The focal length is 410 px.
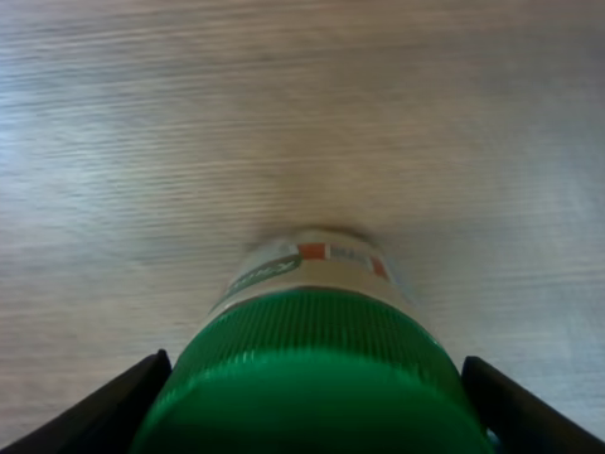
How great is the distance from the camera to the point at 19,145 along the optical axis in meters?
0.137

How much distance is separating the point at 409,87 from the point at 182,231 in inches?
3.58

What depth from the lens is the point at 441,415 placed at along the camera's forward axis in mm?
68

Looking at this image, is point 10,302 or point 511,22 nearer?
point 511,22

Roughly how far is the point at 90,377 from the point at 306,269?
0.351 ft

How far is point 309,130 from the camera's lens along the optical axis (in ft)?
0.447

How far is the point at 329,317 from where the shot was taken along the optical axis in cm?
7.7

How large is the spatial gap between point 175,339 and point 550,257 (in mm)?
141

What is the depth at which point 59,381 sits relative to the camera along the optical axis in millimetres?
156

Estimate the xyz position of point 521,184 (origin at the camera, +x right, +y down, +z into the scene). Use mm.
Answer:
(77, -15, 140)

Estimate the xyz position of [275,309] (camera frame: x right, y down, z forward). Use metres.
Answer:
(-0.005, 0.016, 0.080)

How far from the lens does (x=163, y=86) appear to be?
133mm

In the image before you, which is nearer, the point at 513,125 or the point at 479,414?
the point at 479,414

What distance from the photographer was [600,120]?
0.445 feet

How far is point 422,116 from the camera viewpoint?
5.33 inches

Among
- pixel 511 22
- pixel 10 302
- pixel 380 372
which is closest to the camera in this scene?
pixel 380 372

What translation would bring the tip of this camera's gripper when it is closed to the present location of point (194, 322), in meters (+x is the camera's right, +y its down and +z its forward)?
(-0.042, 0.000, 0.056)

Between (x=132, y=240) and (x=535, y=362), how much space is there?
6.20 inches

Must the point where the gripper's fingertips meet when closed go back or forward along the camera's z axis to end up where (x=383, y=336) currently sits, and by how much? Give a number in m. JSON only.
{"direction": "back", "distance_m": 0.020}

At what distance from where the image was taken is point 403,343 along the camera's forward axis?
0.075m

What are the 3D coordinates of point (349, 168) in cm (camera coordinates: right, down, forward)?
(1.6, -2.0, 13.9)

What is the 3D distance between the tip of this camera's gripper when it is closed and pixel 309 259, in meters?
0.032

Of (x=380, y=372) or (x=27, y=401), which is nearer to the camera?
(x=380, y=372)

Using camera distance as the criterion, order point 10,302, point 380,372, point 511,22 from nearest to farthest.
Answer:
point 380,372 < point 511,22 < point 10,302

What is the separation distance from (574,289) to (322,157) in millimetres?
106

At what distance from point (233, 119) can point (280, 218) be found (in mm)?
37

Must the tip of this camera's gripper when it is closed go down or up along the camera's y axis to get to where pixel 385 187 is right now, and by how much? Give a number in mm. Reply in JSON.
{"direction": "up", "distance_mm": 48}
